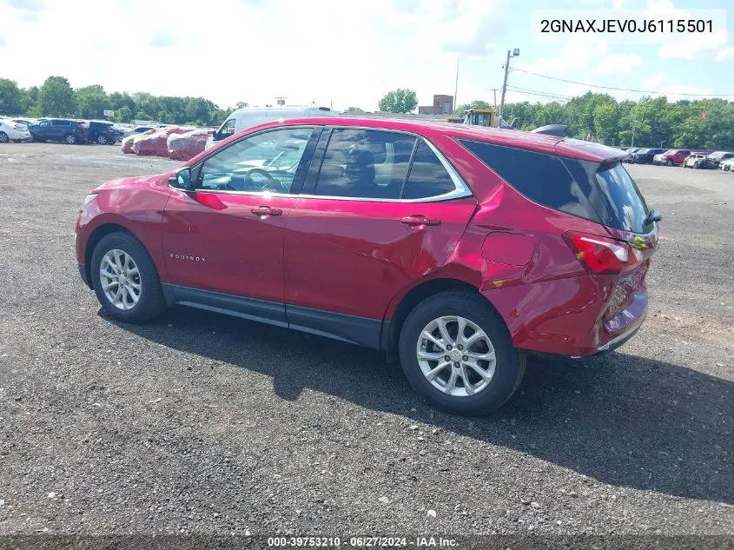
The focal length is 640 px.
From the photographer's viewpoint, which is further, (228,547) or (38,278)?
(38,278)

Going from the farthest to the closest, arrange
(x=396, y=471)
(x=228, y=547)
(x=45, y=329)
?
1. (x=45, y=329)
2. (x=396, y=471)
3. (x=228, y=547)

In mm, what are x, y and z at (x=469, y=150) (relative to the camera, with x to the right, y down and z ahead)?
(687, -833, 4270)

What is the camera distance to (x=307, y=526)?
3012 mm

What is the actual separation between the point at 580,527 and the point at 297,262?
258 cm

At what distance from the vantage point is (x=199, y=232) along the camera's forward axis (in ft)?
16.9

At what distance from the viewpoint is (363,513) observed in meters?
3.12

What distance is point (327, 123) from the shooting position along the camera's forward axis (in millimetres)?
4852

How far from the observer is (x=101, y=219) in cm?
562

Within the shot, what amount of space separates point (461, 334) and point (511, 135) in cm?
145

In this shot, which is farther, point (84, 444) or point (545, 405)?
point (545, 405)

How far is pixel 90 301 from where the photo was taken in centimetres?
628

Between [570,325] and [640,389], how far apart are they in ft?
4.40

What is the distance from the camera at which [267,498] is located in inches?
126

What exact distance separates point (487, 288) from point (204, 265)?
7.87 feet

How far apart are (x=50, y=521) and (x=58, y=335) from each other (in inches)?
104

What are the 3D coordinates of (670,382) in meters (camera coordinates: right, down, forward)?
(2.33, 0.83, 4.89)

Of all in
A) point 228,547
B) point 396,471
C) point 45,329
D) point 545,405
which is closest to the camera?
point 228,547

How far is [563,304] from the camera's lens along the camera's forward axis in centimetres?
381

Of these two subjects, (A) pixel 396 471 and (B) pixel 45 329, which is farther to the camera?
(B) pixel 45 329

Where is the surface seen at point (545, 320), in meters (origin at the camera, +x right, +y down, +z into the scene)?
(1.08, 0.27, 3.85)

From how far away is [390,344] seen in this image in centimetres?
450

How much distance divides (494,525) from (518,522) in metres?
0.12
